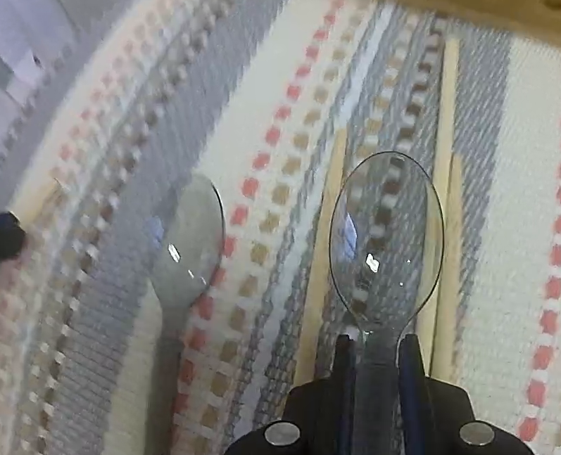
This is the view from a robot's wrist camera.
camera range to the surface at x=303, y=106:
190 millimetres
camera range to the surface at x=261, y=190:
178 millimetres
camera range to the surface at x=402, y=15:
199 millimetres
